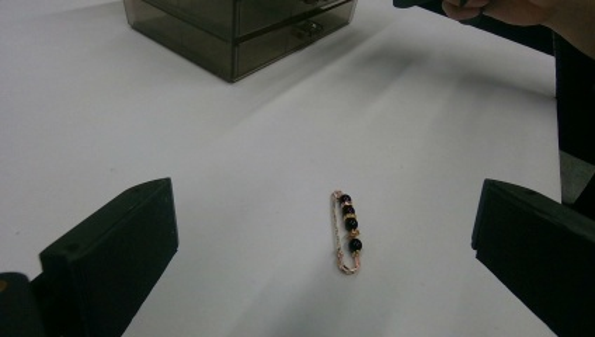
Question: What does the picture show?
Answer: A beaded bracelet or chain lies on a white table between two dark gripper jaws, with a translucent box and part of a person's hand behind it.

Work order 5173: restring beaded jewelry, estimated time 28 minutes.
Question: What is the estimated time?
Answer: The estimated time is 28 minutes.

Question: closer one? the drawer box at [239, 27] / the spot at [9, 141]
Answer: spot at [9, 141]

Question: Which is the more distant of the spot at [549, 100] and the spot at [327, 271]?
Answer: spot at [549, 100]

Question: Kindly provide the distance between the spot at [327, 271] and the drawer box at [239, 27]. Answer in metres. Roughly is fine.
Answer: 0.19

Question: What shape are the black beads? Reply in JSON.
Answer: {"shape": "round"}

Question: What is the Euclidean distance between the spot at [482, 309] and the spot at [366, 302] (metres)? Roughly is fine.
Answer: 0.07

